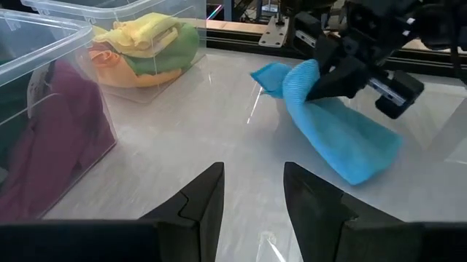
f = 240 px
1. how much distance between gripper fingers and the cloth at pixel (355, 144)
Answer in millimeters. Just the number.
208
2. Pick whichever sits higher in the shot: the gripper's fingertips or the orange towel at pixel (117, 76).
the orange towel at pixel (117, 76)
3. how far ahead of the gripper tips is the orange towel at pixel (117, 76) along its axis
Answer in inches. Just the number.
11.1
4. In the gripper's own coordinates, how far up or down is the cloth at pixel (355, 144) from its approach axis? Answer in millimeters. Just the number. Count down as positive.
50
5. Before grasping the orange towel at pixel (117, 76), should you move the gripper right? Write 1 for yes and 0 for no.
0
